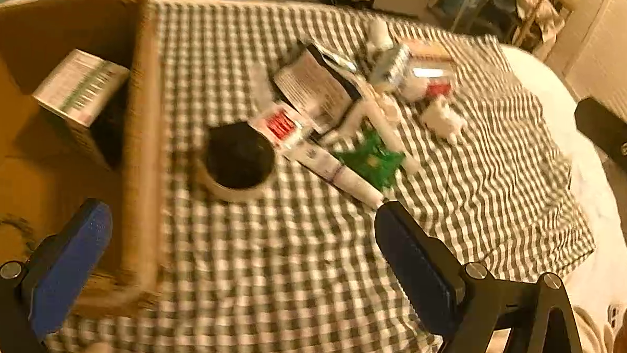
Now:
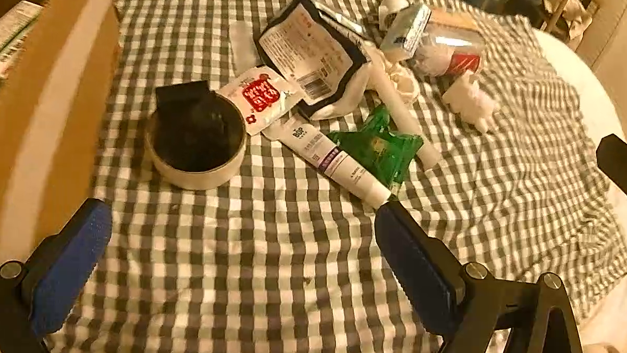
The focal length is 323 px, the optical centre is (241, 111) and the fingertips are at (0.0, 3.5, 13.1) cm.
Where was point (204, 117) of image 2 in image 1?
[246, 148]
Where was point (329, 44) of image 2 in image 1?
[332, 84]
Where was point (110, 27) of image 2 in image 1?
[159, 76]
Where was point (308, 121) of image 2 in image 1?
[318, 144]
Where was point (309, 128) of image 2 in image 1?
[319, 149]
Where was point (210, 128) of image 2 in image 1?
[251, 156]
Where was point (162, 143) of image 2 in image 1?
[213, 169]
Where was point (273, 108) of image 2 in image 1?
[291, 137]
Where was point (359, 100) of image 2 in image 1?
[356, 126]
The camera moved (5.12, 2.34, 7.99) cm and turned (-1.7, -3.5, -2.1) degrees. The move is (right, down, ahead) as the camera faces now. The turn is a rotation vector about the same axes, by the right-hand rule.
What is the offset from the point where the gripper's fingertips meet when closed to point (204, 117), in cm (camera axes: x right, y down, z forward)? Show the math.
In image 1: (246, 148)
Lens distortion: small
With the camera's turn undone = (246, 148) rotated by (1.7, 3.5, 2.1) degrees = (265, 139)
Shift in x = 265 - 204 = 61 px
Pixels from centre = 265 - 241 = 24 px
Depth = (focal length * move right - pixels from centre * move ahead) / shift = (323 * 5.12 - 24 * 7.99) / 61 = (1653.76 - 191.76) / 61 = 1462 / 61 = 24.0 cm
Right of the camera = (x - centre x) * depth / focal length = (204 - 241) * 24.0 / 323 = -2.7 cm
Down from the camera = (y - centre y) * depth / focal length = (117 - 111) * 24.0 / 323 = 0.4 cm
From the fingertips = (right, down, depth) - fingertips = (-2.7, 0.4, 24.0) - (0.0, 3.5, 13.1) = (-2.7, -3.1, 10.9) cm
Between the fingers? no
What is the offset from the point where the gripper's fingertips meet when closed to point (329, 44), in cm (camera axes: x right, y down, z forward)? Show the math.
In image 1: (332, 84)
Lens distortion: too large to triangulate
Depth by eye: about 29.9 cm
Right of the camera: about 8.5 cm
Down from the camera: about -6.4 cm
From the fingertips = (right, down, depth) - fingertips = (8.5, -6.4, 29.9) - (0.0, 3.5, 13.1) = (8.5, -9.9, 16.8) cm
Between the fingers? no
